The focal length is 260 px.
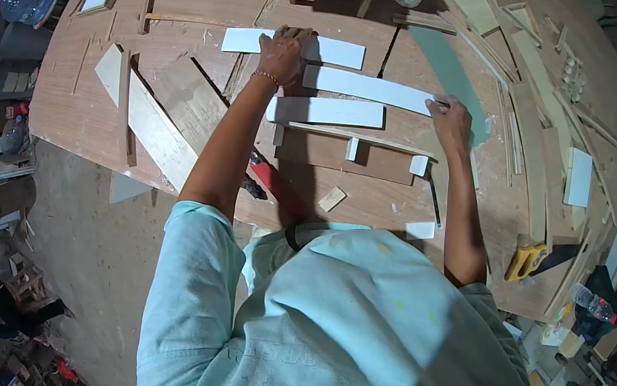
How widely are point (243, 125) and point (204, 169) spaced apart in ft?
0.246

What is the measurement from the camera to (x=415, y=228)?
48.2 cm

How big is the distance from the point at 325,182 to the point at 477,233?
0.278m

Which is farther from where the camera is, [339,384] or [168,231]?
[168,231]

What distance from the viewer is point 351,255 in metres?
0.308

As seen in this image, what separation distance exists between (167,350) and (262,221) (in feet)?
1.168

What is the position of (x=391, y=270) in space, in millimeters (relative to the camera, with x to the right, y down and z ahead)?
(100, 91, 293)

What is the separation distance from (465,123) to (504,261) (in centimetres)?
39.9

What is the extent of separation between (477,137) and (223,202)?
0.491 metres

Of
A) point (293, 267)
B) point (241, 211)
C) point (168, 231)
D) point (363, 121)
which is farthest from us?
point (241, 211)

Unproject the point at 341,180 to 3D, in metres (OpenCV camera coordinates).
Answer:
(0.061, -0.023, 0.480)

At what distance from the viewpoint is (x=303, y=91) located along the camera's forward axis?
1.474ft

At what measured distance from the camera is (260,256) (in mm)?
435

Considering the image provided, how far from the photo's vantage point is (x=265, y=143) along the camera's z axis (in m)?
0.474

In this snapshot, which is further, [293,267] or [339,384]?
[293,267]

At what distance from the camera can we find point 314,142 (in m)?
0.448

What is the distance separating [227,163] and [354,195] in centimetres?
26.4

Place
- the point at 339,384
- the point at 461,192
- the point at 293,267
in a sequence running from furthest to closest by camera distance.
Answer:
the point at 461,192 → the point at 293,267 → the point at 339,384

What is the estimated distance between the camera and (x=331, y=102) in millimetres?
441

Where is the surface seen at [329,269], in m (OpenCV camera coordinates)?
(0.022, 0.080, 0.267)

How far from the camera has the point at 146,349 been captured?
0.455 feet

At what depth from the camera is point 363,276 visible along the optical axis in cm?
27.7

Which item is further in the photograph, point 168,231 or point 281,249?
point 281,249
